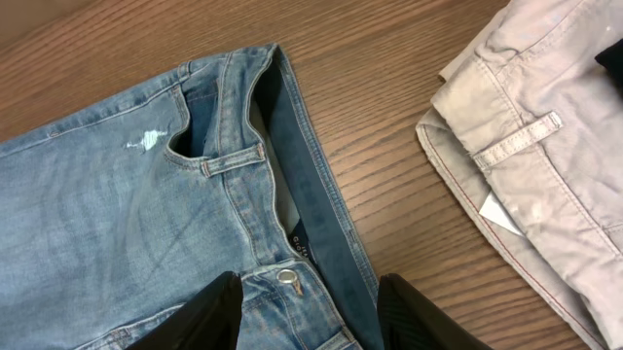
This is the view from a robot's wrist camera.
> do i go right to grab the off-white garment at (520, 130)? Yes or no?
Yes
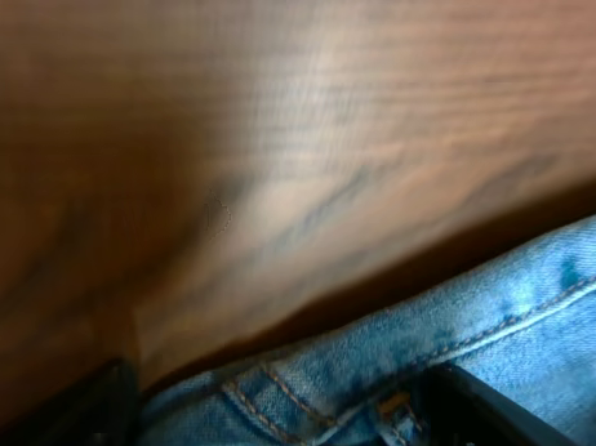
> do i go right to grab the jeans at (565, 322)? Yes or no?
Yes
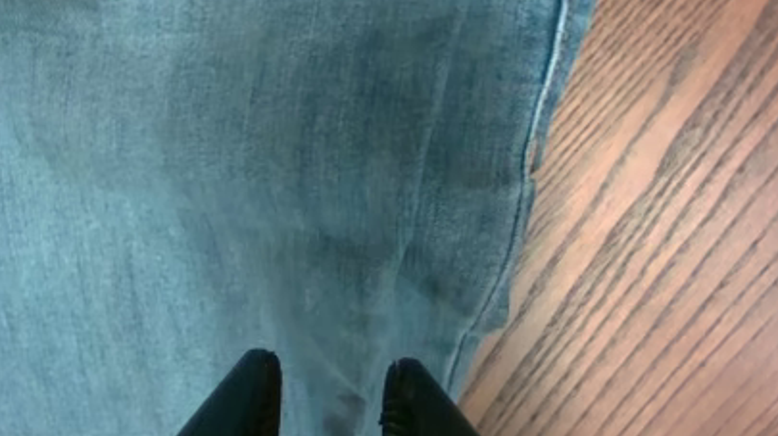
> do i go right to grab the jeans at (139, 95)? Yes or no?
No
